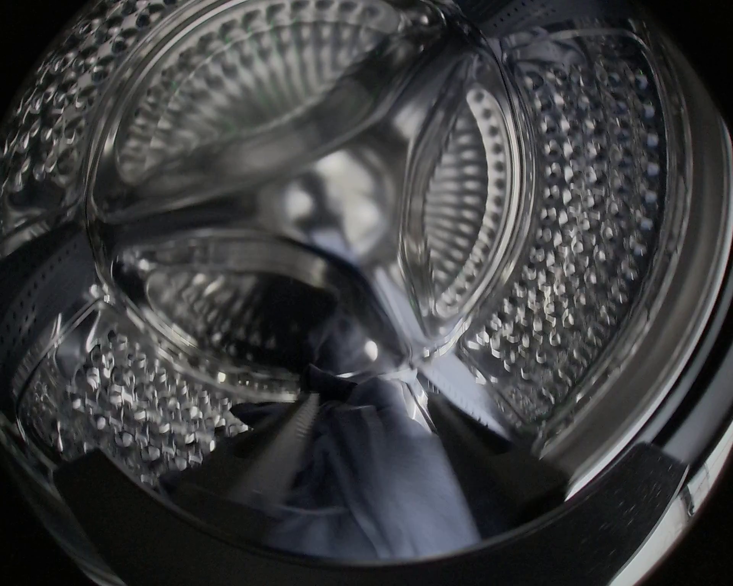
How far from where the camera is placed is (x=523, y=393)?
0.619 ft

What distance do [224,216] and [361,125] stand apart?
121 mm

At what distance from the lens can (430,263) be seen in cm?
20.8

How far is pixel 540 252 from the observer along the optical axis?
0.668 ft

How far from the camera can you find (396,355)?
0.835ft

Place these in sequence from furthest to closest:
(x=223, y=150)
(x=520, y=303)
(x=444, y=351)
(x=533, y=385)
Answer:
(x=444, y=351) → (x=520, y=303) → (x=533, y=385) → (x=223, y=150)

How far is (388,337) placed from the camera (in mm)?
237

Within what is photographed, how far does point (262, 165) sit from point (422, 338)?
25.4cm

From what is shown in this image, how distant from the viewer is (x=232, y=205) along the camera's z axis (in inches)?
4.87

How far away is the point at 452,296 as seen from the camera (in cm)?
25.9

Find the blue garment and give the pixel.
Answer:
[382, 489]

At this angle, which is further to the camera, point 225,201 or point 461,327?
point 461,327

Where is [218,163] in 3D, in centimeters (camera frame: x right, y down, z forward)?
(-10.4, -9.2, 10.4)

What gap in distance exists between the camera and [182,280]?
14.9 centimetres

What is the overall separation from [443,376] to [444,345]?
56 millimetres

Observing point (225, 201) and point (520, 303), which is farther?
point (520, 303)

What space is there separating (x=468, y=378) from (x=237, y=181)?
12.84 inches

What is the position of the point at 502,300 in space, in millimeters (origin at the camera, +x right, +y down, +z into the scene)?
(197, 11, 252)
